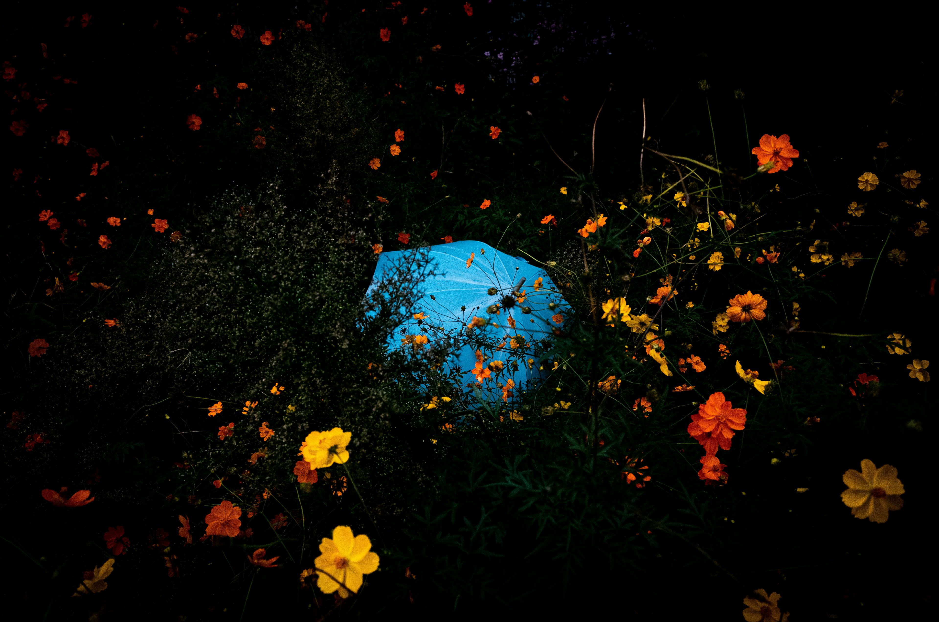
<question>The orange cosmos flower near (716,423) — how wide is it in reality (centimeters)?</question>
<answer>Approximately 5.5cm.</answer>
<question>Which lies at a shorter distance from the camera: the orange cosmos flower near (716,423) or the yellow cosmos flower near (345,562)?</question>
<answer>The yellow cosmos flower.</answer>
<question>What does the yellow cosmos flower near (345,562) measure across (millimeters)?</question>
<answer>Approximately 57mm.</answer>
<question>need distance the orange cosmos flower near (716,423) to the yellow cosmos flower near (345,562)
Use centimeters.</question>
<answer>Approximately 40.9cm.</answer>
